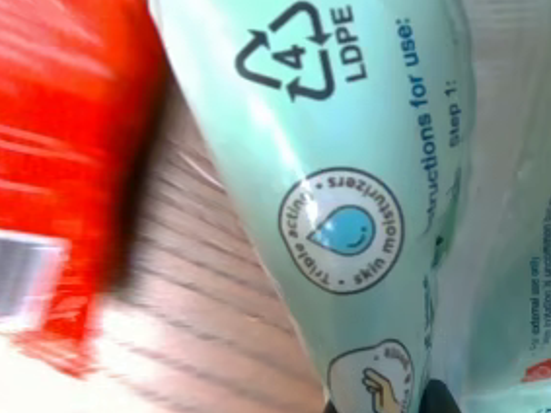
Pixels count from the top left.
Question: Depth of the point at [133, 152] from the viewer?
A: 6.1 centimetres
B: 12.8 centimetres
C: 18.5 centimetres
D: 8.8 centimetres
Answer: B

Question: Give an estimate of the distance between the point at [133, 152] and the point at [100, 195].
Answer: 1.1 centimetres

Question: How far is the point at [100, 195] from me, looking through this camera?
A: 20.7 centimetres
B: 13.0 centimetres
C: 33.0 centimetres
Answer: B

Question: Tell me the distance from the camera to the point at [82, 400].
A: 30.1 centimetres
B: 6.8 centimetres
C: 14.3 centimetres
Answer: C

